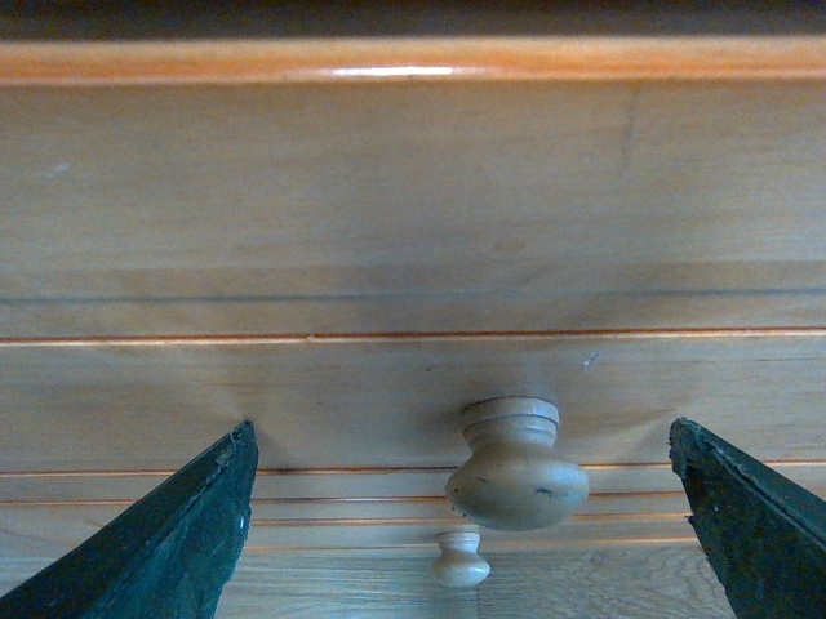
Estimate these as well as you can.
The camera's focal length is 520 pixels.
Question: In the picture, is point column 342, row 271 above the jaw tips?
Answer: Yes.

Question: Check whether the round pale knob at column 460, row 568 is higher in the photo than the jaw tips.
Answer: No.

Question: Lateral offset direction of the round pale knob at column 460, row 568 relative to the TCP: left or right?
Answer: Right.

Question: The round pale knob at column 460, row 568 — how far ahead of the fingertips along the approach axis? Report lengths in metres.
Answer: 0.056 m.

